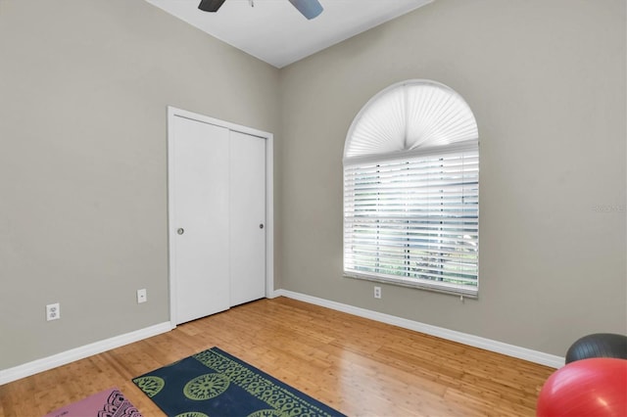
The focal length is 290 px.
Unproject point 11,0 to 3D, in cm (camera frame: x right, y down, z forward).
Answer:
(-219, -151, 212)

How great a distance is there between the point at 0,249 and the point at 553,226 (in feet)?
13.5

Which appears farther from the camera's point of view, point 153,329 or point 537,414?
point 153,329

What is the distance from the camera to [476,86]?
103 inches

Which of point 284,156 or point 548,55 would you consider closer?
point 548,55

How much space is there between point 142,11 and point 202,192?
5.98 ft

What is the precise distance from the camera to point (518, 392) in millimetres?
1958

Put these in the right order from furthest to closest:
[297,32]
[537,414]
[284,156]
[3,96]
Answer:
[284,156] → [297,32] → [3,96] → [537,414]

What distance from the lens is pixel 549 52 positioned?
7.49 ft

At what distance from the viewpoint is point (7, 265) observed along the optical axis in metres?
2.11

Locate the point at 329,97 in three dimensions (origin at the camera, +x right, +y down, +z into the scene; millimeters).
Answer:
(201, -1383, 3645)

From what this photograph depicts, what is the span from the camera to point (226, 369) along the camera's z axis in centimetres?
224

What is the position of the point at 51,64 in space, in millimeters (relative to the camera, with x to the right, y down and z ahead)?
(-2060, -1136, 2303)

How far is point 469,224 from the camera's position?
2670mm

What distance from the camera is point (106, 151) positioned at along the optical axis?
2594 mm

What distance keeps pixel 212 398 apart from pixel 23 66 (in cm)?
276

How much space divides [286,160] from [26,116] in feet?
8.60

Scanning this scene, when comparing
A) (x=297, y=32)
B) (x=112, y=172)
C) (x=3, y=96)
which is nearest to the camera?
(x=3, y=96)

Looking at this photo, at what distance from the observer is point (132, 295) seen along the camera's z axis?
2756 mm

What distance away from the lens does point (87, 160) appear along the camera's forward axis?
2488mm

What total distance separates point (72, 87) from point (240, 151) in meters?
1.72

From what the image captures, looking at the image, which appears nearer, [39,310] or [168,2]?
[39,310]

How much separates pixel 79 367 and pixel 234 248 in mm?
1793
